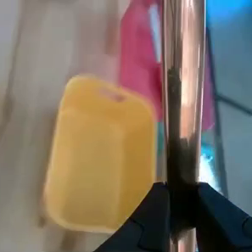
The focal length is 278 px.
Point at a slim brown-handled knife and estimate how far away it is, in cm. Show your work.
Position in the image: (182, 102)
Edges: (166, 152), (200, 152)
Apparent size = 200 - 166 = 34 px
Physical size ≈ 1.2 cm
Distance = focal length * physical size / apparent size = 278 * 1.2 / 34 = 9.8 cm
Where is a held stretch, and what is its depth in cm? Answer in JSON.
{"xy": [182, 182], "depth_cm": 10.2}
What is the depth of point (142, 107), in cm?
43.3
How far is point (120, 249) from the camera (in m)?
0.06
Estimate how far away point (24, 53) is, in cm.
41.6
